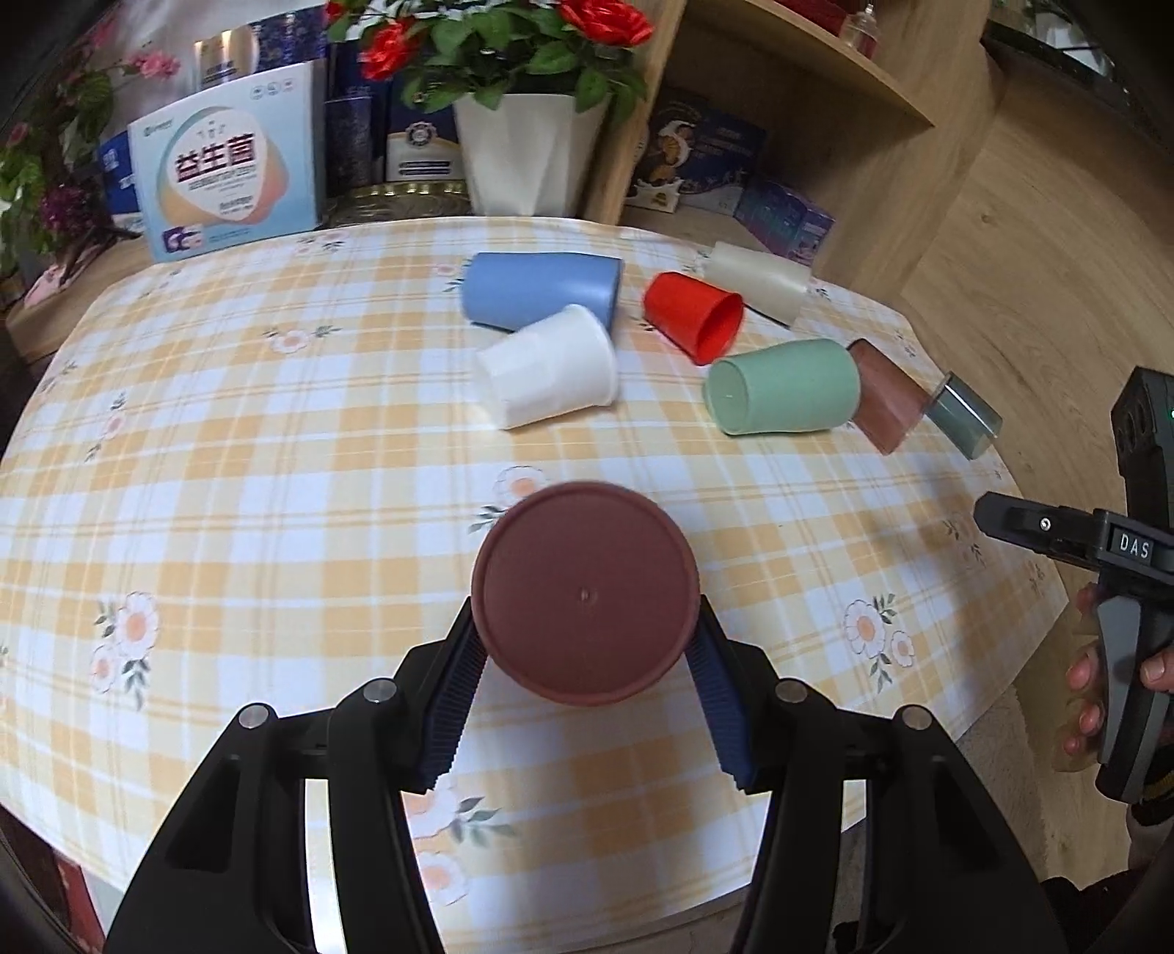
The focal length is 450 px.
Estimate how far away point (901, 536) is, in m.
0.287
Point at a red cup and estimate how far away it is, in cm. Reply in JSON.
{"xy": [698, 316], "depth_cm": 30.4}
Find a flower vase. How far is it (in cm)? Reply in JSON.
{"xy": [527, 150], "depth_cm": 35.9}
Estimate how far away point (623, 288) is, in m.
0.390
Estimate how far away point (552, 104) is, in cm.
31.1
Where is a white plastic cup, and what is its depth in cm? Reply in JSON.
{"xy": [556, 365], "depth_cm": 23.2}
